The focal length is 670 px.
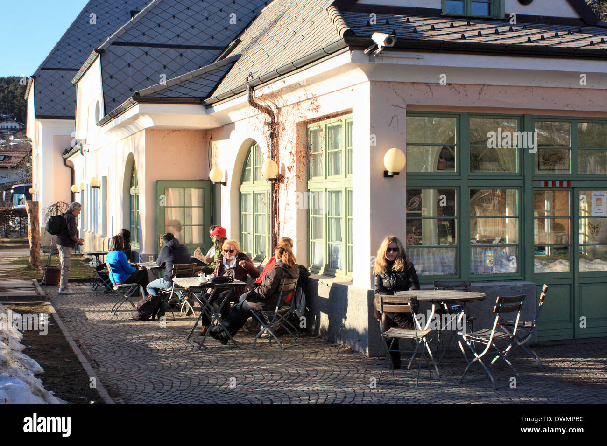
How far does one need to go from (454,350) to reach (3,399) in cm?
530

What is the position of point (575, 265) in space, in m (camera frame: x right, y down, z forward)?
(3.71, 0.58, 9.13)

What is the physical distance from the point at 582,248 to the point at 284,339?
4286 mm

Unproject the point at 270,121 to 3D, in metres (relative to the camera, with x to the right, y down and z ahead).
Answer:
(-0.53, -1.62, 10.66)

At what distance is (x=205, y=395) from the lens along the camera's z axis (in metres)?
6.53

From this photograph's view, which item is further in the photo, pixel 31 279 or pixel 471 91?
pixel 31 279

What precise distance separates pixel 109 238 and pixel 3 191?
32444mm

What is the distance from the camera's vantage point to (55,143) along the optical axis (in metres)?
28.3

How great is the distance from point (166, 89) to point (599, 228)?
831 centimetres

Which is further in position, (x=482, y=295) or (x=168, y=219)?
(x=168, y=219)

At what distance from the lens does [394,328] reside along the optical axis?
24.0 ft

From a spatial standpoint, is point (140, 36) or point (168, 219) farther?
point (140, 36)

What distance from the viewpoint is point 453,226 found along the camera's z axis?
865cm

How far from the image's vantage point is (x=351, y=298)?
843cm

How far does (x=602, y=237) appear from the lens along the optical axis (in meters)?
9.29

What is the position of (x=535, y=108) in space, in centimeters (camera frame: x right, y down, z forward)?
(300, -149, 866)

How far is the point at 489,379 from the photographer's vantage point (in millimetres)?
7016

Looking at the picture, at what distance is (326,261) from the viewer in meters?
9.61

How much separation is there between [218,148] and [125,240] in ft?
9.65

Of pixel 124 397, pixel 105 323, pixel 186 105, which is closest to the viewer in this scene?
pixel 124 397

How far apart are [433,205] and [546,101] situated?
2.03 metres

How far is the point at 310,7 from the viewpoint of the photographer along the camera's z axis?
11.6 meters

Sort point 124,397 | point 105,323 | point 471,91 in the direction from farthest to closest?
point 105,323
point 471,91
point 124,397
